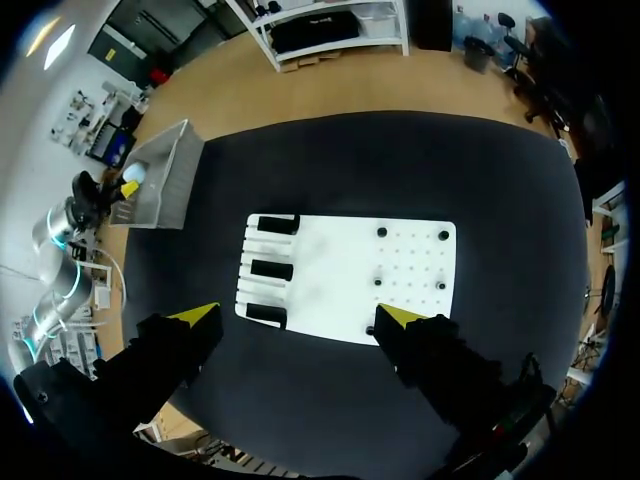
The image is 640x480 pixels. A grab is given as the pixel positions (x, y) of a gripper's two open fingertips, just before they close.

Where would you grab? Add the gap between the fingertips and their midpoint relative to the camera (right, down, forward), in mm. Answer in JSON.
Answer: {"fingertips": [[282, 241], [286, 212]], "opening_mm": 41, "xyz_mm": [-31, -9, 289]}

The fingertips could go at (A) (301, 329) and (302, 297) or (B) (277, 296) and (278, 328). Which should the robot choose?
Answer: B

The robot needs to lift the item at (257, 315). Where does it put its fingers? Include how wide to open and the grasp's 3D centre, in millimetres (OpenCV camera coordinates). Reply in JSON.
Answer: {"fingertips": [[270, 326], [273, 297]], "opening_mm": 42, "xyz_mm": [-47, 108, 273]}

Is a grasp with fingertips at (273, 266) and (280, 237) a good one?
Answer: No

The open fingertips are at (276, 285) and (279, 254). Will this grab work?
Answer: Yes

